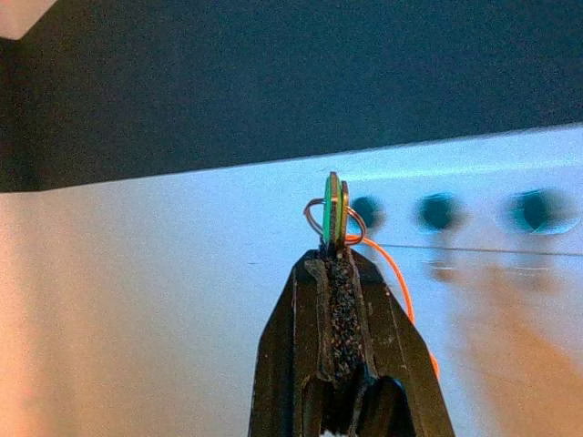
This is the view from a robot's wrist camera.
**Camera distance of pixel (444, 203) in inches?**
6.2 in

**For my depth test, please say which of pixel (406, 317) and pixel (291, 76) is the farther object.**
pixel (291, 76)

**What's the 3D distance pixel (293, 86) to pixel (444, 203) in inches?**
4.3 in

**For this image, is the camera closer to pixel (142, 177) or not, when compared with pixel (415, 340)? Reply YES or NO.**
NO

